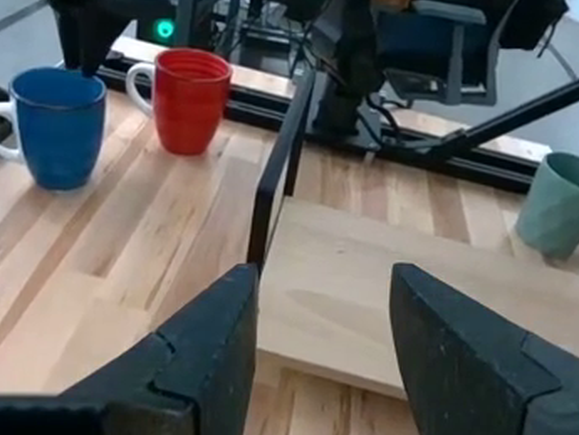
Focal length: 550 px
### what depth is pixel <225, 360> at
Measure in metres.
0.071 m

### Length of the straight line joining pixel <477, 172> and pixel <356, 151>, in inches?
6.7 in

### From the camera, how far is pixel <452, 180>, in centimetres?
74.6 cm

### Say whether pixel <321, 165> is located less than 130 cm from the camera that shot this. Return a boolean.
True

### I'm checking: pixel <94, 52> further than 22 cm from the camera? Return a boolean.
True

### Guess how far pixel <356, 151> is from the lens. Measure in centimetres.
73.7 cm

